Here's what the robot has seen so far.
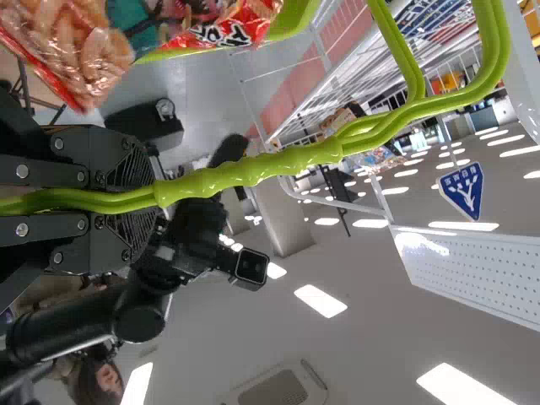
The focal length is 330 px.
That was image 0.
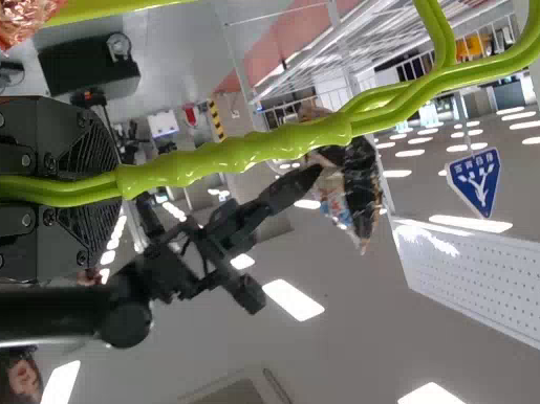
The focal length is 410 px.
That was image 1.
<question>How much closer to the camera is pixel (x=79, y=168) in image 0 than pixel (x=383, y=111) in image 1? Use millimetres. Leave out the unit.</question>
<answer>33</answer>
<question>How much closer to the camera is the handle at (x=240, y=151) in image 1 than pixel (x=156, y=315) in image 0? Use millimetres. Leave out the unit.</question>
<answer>270</answer>
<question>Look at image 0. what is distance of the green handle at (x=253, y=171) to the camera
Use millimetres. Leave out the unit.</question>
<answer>153</answer>
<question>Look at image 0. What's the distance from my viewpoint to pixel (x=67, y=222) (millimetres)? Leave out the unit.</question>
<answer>134</answer>
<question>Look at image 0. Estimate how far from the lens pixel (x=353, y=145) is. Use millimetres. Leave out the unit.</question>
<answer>162</answer>
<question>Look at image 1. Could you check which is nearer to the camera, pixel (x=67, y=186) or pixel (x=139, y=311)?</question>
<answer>pixel (x=67, y=186)</answer>
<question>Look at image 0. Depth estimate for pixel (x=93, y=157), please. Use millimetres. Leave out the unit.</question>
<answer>151</answer>
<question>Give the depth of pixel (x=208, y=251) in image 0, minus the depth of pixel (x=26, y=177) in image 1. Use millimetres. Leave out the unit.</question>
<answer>241</answer>
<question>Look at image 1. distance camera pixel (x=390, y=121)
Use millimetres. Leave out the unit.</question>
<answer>175</answer>
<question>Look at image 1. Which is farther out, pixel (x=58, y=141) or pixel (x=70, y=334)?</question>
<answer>pixel (x=70, y=334)</answer>
